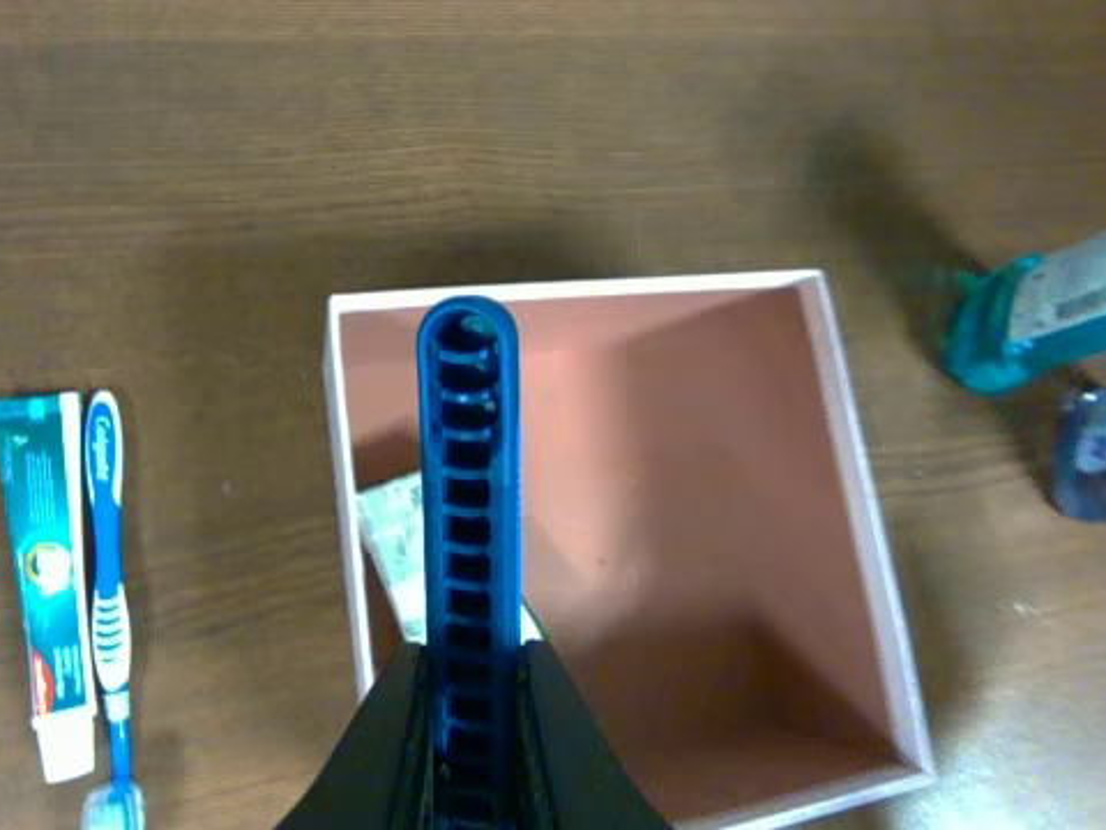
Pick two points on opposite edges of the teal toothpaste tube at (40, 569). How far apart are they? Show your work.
Actual span ≈ 14.7 cm
Edges: (31, 397), (52, 781)
Span in pixels = √((52 - 31)² + (781 - 397)²) = 385 px
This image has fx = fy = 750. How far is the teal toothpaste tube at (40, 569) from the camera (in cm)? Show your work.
Depth = focal length · actual span / span in pixels = 750 · 14.7 / 385 = 28.6 cm
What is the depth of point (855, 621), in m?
0.29
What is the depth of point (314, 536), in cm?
32.4
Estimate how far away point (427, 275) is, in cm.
36.0
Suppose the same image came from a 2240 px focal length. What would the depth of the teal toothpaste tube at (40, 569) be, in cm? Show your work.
Depth = focal length · actual span / span in pixels = 2240 · 14.7 / 385 = 85.5 cm
